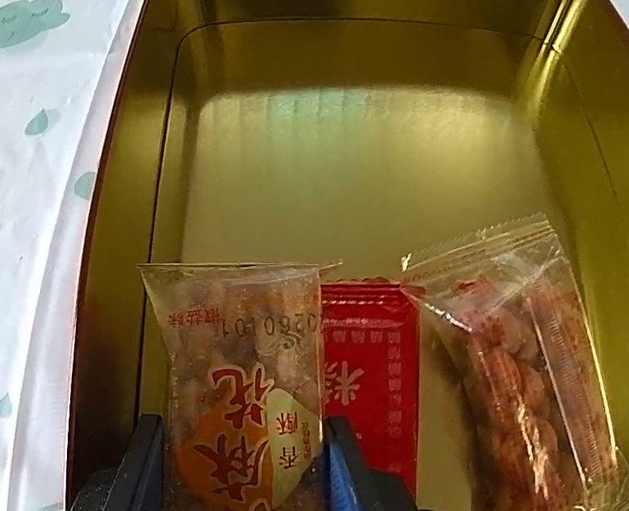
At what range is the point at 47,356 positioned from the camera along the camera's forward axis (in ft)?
0.479

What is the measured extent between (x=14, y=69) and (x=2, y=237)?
97 millimetres

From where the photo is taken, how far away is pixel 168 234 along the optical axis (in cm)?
16.1

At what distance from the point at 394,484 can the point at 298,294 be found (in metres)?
0.052

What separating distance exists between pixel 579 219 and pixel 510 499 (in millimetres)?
106

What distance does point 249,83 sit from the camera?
19.2 centimetres

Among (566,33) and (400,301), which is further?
(566,33)

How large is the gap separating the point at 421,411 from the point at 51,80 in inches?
8.02

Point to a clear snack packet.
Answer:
(240, 402)

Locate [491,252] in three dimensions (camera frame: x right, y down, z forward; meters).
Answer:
(0.053, -0.002, 0.144)

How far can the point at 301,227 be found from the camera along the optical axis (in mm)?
166

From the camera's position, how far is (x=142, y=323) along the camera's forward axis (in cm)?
13.4

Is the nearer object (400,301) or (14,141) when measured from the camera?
(400,301)

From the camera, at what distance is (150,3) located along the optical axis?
0.147 metres

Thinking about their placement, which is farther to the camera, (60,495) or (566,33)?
(566,33)

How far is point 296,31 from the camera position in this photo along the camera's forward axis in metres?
0.205

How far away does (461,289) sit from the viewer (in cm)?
13.5

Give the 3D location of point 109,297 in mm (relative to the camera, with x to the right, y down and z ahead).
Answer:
(-50, 10, 115)
